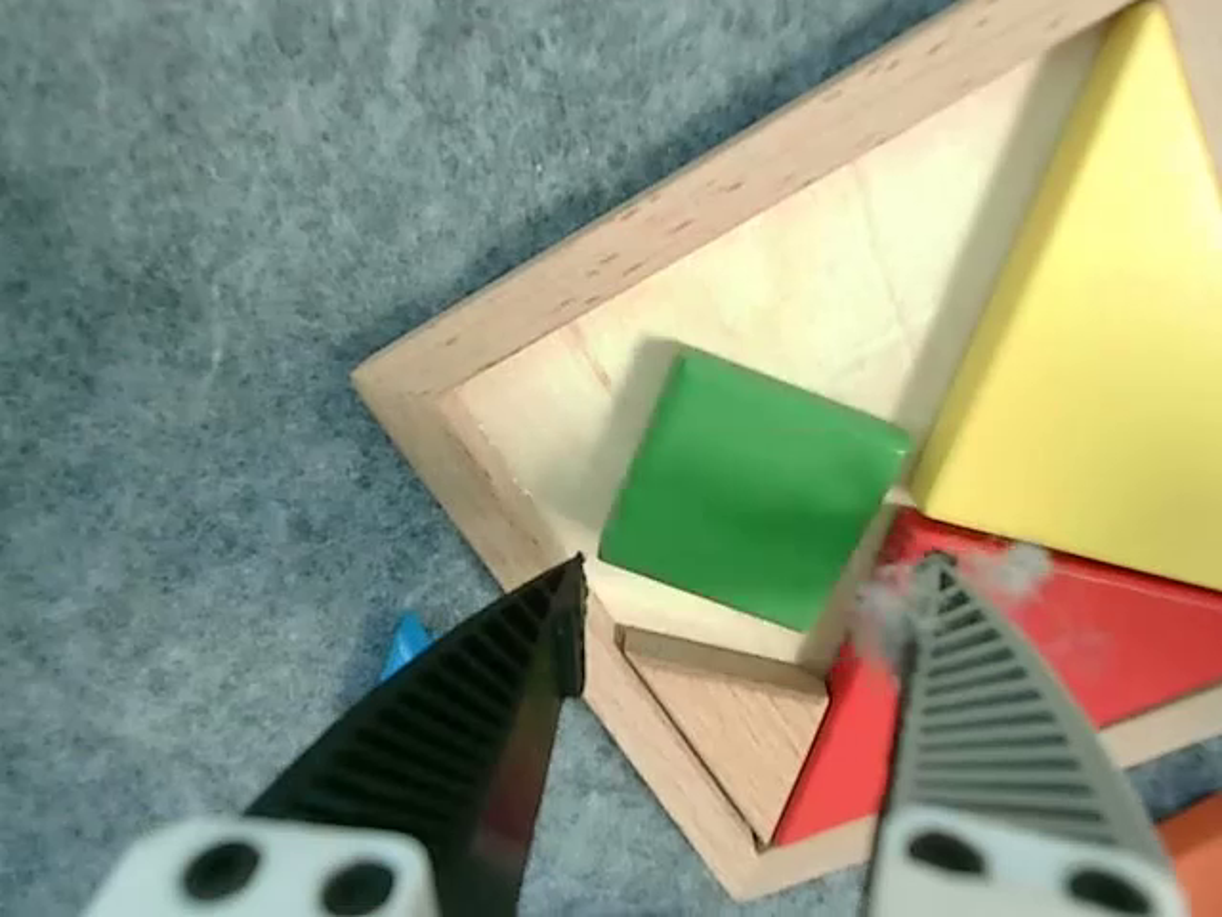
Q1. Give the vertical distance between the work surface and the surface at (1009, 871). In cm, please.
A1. 7.2

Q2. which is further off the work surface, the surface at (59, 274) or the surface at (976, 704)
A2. surface at (976, 704)

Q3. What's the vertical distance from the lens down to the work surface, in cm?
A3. 12.5

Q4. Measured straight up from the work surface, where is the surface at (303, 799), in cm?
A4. 6.3

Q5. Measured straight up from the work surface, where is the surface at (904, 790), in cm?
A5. 6.2

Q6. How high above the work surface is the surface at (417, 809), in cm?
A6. 6.2

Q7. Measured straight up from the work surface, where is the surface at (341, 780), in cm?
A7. 6.0

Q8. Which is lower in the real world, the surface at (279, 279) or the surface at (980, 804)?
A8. surface at (279, 279)

